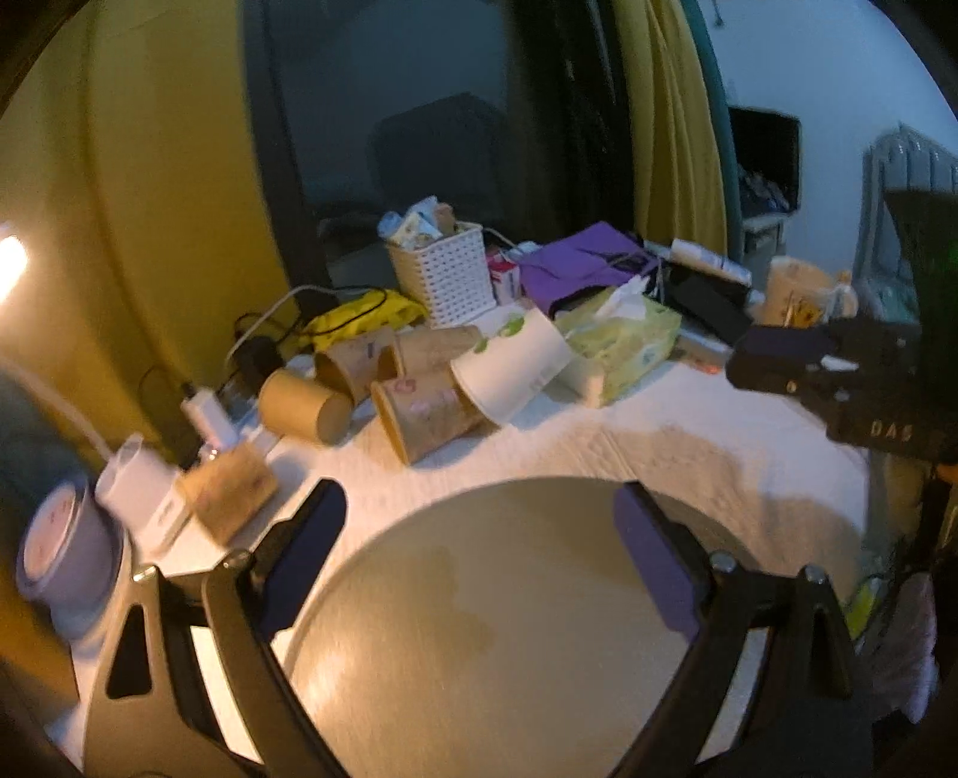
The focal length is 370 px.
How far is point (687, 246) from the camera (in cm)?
40.3
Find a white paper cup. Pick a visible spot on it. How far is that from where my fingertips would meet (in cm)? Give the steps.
Where the fingertips would meet: at (476, 483), depth ≈ 13.1 cm
White paper cup: at (507, 368), depth ≈ 27.2 cm
Ahead = object depth − fingertip depth = 27.2 − 13.1 = 14.1 cm
Right of the fingertips ≈ 2.3 cm
Down from the fingertips ≈ -4.9 cm
Distance = √(ahead² + right² + down²) = √(14.1² + 2.3² + (-4.9)²) = 15.1 cm
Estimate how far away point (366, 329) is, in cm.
40.3
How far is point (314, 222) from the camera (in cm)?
41.6
